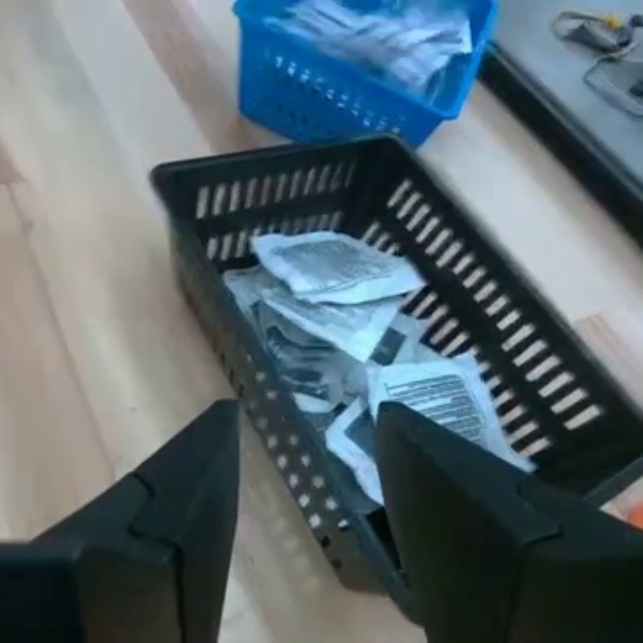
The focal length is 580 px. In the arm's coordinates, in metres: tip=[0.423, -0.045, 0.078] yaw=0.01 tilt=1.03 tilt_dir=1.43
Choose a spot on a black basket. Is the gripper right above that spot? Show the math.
Black basket: at (540, 386)
Spot straight below the gripper: (222, 552)
Gap right in the image ~ 0.107 m
Gap up in the image ~ 0.056 m
Image right, in the arm's axes = (cos(yaw), sin(yaw)) = (cos(0.01), sin(0.01)) = (1.000, 0.010)
Image up, in the arm's axes = (-sin(yaw), cos(yaw)) = (-0.010, 1.000)
Move = gap right * image right + gap up * image up = 0.107 * (1.000, 0.010) + 0.056 * (-0.010, 1.000) = (0.106, 0.057) m
Goal = tip + move = (0.423, -0.045) + (0.106, 0.057) = (0.529, 0.012) m
Distance to move = sqrt(0.106**2 + 0.057**2) = 0.120 m
Lined up (within 0.02 m)? 0.120 >= 0.02, so no
